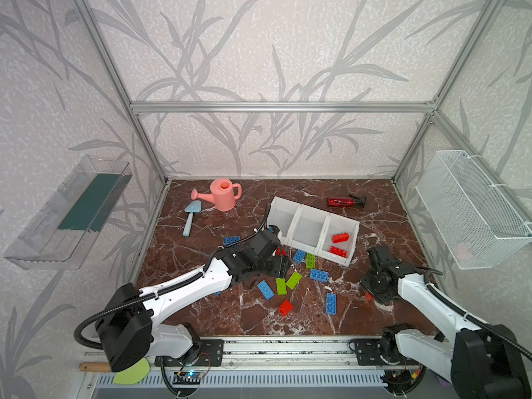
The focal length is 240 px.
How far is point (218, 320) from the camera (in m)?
0.82
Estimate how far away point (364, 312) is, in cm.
83.8
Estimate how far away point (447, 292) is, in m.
0.92
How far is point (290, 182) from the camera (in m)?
1.22
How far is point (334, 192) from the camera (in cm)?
117.6
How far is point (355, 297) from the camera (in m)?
0.86
